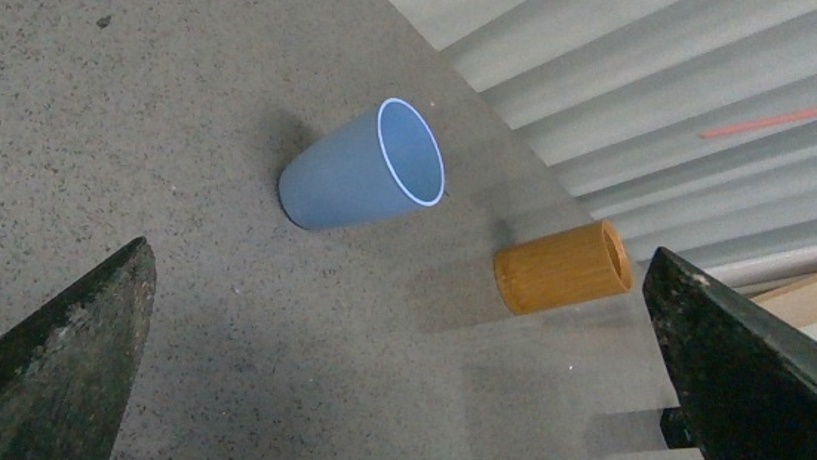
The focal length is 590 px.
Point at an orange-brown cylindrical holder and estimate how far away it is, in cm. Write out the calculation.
Position in the image: (564, 266)
Edges: (496, 284), (626, 254)
Size in pixels = √((626 − 496)² + (284 − 254)²) = 133 px
True size ≈ 14.4 cm
Distance from the camera = focal length × true size / size in pixels = 590 × 14.4 / 133 = 63.9 cm
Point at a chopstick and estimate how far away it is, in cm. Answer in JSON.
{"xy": [758, 123], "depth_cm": 86.1}
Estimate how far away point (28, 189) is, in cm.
28.7
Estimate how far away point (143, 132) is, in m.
0.356
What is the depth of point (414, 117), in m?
0.430
